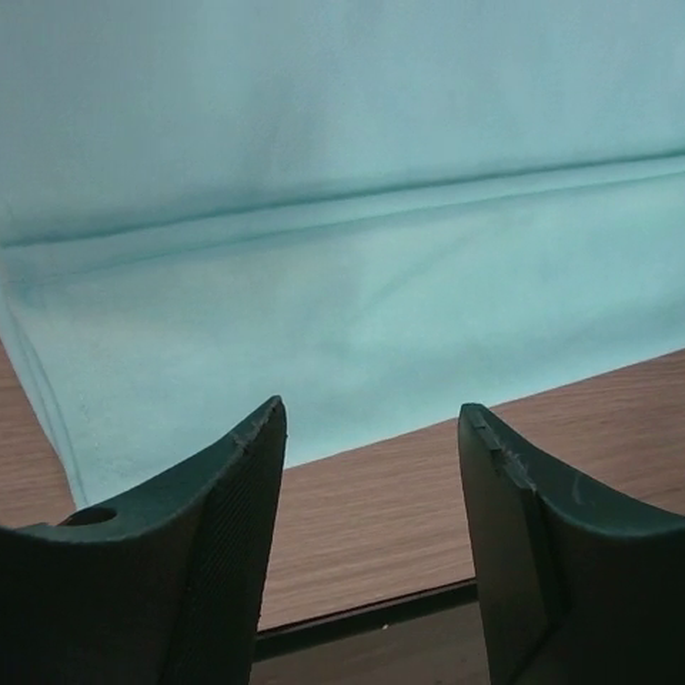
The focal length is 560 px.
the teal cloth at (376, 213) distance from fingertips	0.093 m
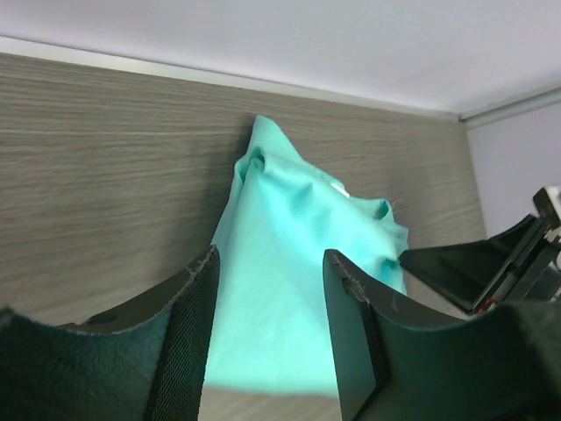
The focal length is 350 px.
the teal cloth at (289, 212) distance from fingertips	0.094 m
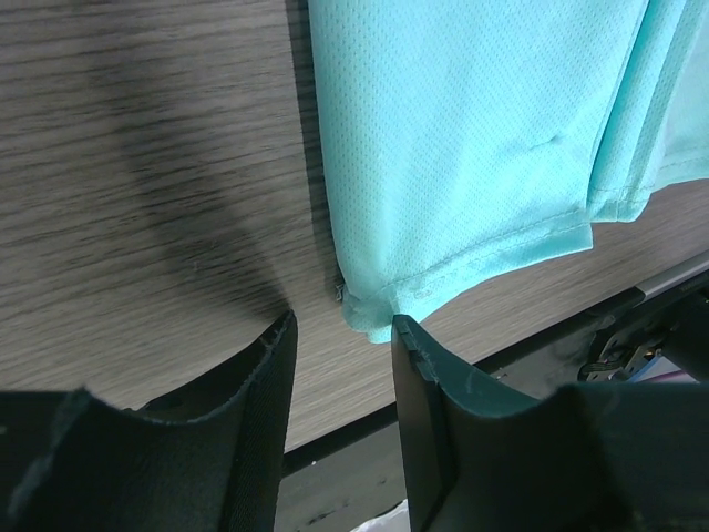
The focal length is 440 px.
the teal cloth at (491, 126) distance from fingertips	0.078 m
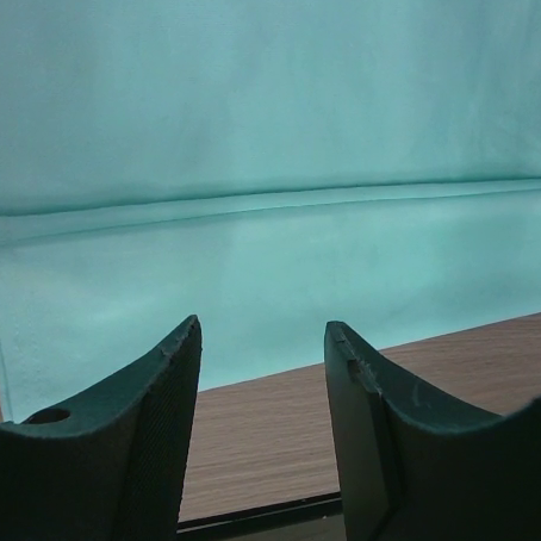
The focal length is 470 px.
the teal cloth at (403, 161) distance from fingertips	0.165 m
